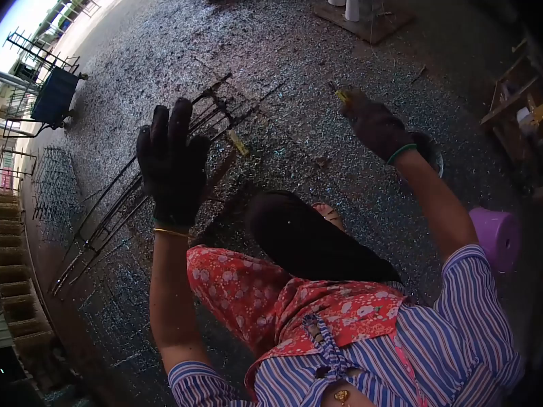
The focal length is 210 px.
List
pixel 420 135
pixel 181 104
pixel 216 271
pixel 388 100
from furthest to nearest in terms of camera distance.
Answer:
pixel 388 100 > pixel 420 135 > pixel 216 271 > pixel 181 104

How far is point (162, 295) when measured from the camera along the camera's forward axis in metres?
0.24

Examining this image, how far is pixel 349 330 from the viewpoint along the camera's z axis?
0.20m

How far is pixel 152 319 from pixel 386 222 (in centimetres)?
79.0

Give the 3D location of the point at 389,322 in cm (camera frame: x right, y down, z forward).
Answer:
(12.9, 12.8, 17.1)

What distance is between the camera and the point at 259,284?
17.71 inches

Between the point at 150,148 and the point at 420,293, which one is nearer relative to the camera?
the point at 150,148

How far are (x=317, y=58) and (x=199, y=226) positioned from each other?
96.7cm

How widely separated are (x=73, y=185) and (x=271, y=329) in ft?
5.88

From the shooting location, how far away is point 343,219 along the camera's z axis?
2.466ft

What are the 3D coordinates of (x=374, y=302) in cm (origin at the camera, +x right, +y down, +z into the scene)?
(12.8, 12.0, 21.3)

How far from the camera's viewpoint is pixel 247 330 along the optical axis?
37.3 cm

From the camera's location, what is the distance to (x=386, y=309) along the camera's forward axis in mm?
192

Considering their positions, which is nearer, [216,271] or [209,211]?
[216,271]

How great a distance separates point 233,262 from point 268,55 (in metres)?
0.97

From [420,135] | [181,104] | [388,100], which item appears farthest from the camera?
[388,100]

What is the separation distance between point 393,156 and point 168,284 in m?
0.37

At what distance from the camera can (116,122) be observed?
107.2 cm

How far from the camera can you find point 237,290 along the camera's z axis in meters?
0.41

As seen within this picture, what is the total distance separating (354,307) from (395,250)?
1.998ft

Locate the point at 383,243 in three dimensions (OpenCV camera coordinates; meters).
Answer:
(0.435, 0.154, 0.713)

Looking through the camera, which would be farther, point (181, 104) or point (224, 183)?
point (224, 183)

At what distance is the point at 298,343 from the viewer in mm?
221
